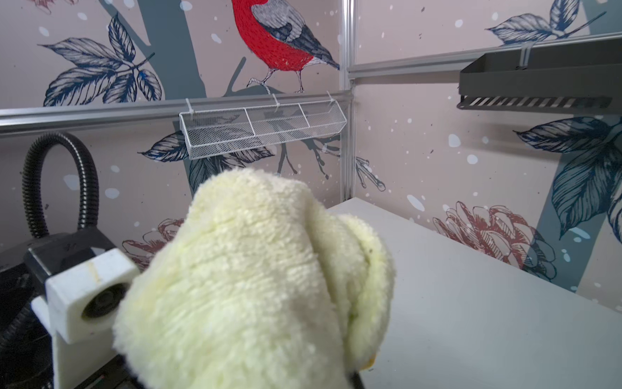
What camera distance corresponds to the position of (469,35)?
52.8 cm

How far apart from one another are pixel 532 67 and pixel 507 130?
0.429ft

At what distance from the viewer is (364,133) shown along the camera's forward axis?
82.7 centimetres

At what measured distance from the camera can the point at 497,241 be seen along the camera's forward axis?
582 mm

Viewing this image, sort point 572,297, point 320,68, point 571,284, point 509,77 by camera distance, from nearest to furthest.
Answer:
point 509,77 < point 572,297 < point 571,284 < point 320,68

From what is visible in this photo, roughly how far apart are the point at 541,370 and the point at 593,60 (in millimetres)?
450

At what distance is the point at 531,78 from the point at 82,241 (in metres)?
0.530

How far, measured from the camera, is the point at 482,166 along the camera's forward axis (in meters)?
0.572

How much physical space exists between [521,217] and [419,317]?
33.5 centimetres

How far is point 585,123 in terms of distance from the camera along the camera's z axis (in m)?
0.429

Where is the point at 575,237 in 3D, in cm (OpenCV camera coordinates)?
(53.1, 8.0, 47.3)

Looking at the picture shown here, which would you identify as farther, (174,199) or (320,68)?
(320,68)

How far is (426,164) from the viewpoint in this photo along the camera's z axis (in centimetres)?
67.8

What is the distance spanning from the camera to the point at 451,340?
0.398 metres

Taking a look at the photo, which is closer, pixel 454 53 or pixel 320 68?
pixel 454 53

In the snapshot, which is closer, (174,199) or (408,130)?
(174,199)

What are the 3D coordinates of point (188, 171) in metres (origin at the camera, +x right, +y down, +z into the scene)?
(-0.310, -0.054, 0.600)

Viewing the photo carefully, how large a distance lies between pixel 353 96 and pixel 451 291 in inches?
23.86

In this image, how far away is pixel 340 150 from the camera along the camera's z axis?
34.97 inches

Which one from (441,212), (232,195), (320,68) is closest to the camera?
(232,195)

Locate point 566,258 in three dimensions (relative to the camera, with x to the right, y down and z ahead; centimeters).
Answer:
(53.0, 12.4, 49.0)

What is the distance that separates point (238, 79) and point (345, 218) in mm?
621

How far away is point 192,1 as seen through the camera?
0.511 m
